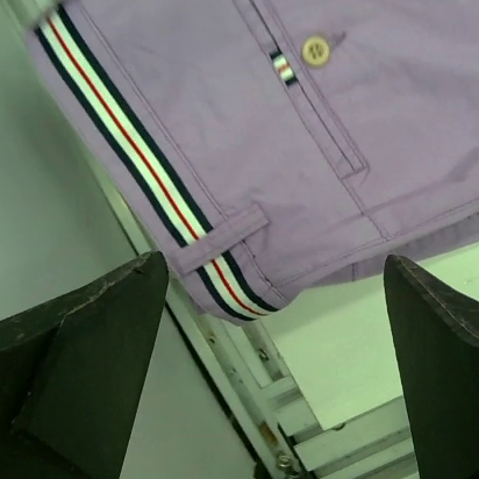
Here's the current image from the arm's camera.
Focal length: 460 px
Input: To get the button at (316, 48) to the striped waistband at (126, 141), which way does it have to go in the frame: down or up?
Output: down
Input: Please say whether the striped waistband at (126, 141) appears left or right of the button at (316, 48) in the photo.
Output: left
